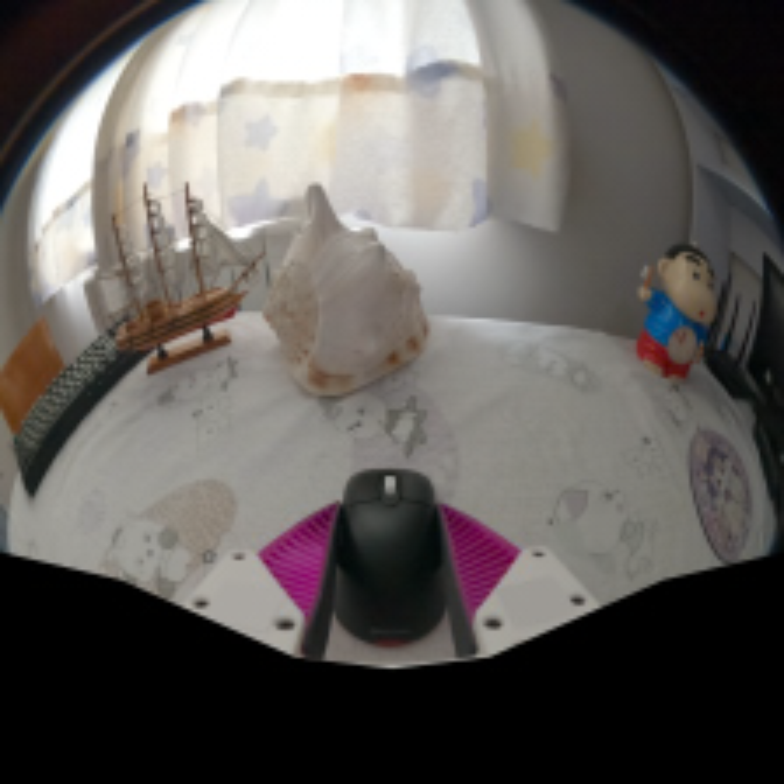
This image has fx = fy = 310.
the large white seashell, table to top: 153 mm.
